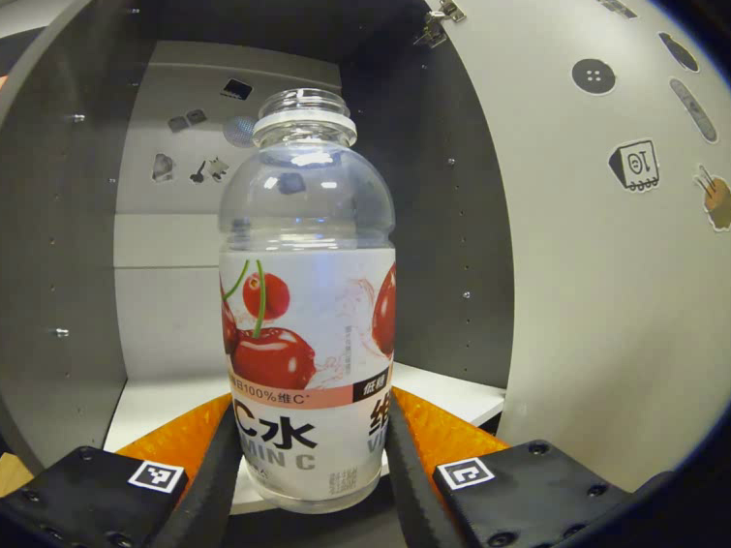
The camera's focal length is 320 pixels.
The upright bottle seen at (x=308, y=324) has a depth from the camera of 3 in.
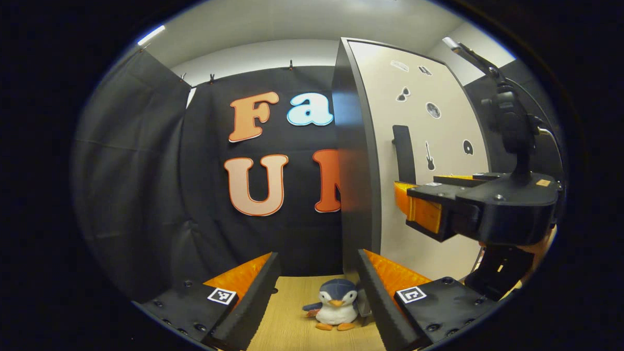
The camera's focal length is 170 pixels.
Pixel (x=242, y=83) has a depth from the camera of 31 in.
